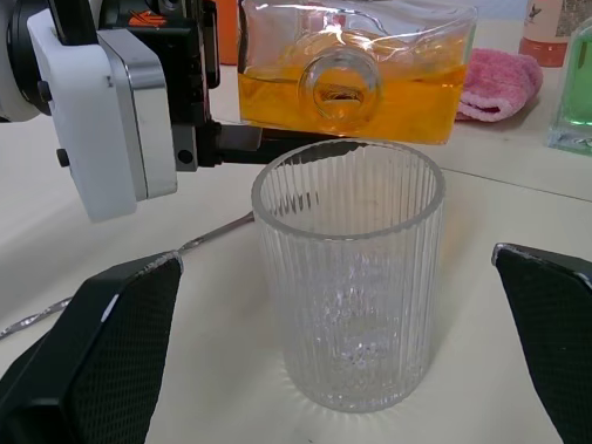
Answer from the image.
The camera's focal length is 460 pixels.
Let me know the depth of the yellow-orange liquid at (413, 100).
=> 177 mm
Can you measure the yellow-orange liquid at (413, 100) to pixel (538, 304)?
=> 111 mm
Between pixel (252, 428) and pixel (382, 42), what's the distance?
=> 166 mm
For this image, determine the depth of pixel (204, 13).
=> 177 mm
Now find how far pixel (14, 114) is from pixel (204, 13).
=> 80 mm
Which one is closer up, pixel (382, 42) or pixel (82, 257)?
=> pixel (382, 42)
